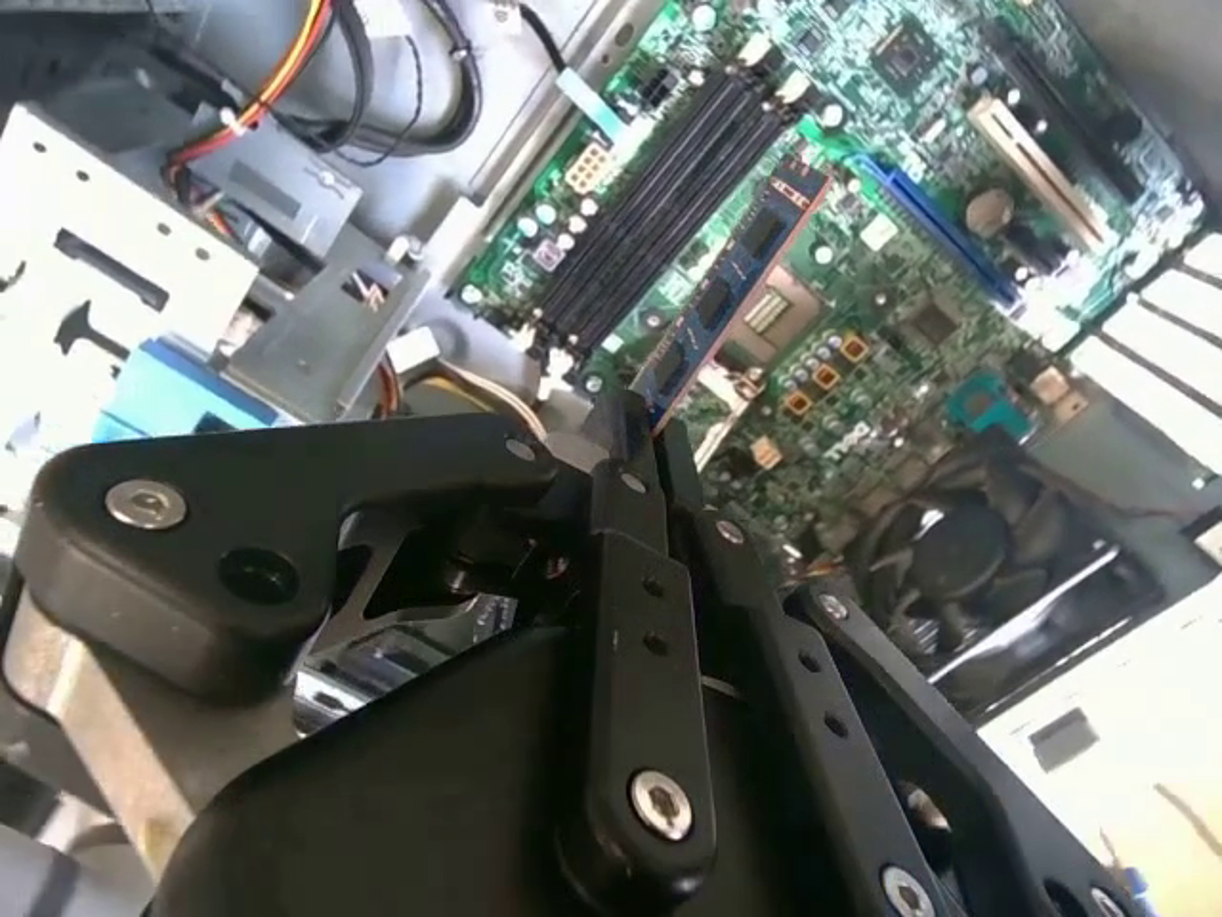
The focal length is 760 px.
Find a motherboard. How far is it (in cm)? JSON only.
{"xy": [833, 224], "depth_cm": 33.0}
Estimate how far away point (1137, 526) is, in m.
0.273
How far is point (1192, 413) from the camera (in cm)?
29.1
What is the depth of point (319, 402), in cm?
22.8
